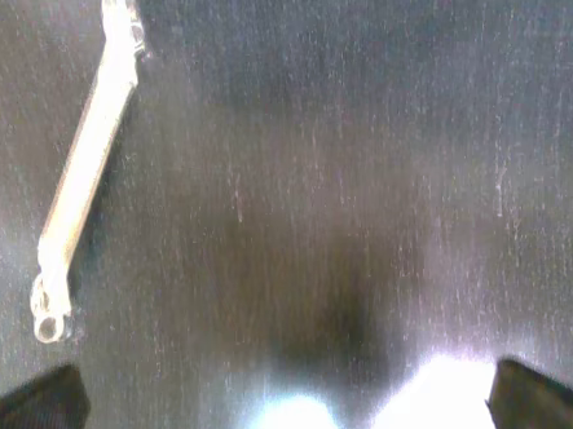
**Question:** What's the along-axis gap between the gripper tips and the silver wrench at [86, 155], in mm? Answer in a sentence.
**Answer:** For the fingertips to be even with the silver wrench at [86, 155], the arm must advance 162 mm.

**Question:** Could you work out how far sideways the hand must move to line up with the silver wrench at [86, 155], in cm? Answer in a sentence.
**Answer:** Measured sideways from the fingers, the position of the silver wrench at [86, 155] is 12.3 cm left.

